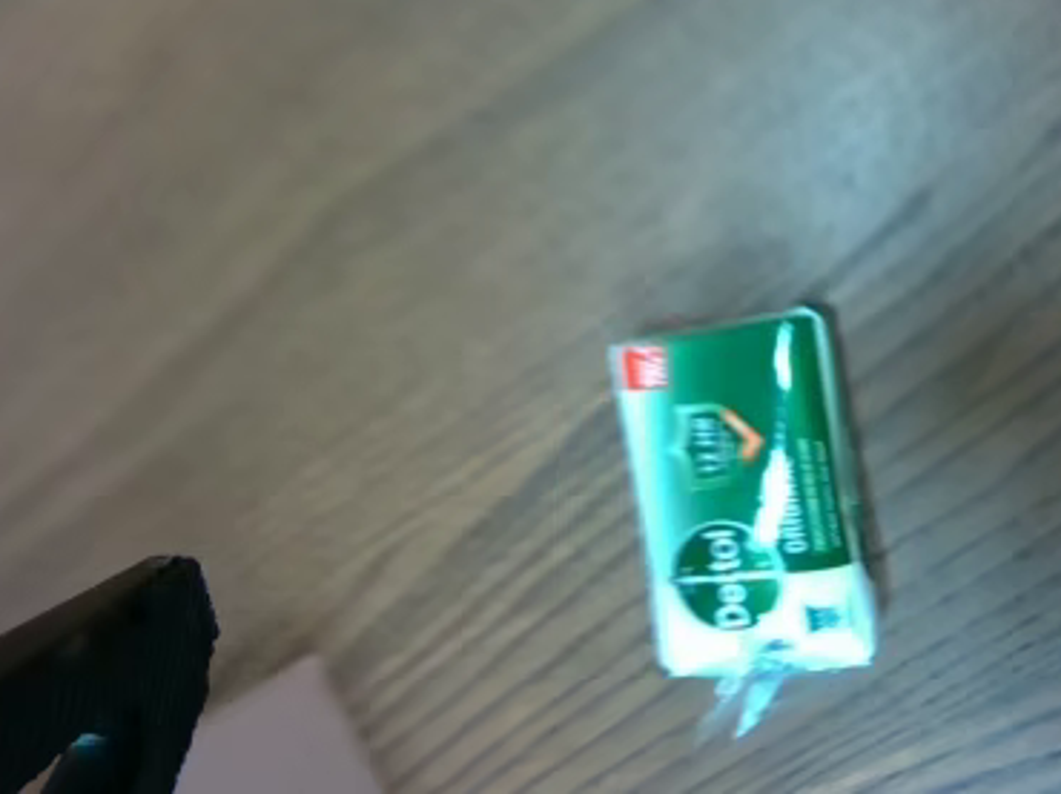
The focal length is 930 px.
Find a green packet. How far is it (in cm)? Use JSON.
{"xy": [732, 388], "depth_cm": 23.2}
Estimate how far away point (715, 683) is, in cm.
26.2
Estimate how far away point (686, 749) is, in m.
0.27
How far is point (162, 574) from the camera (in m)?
0.09
